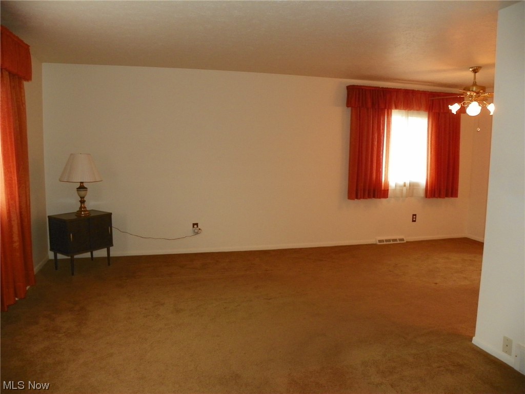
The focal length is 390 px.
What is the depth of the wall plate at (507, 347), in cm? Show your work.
Edge pixels: (507, 337), (506, 354)
Actual size ≈ 11.6 cm
Size in the image = sqrt((507 - 506)^2 + (354 - 337)^2) = 17 px
Depth = focal length * actual size / size in the image = 390 * 11.6 / 17 = 266.1 cm
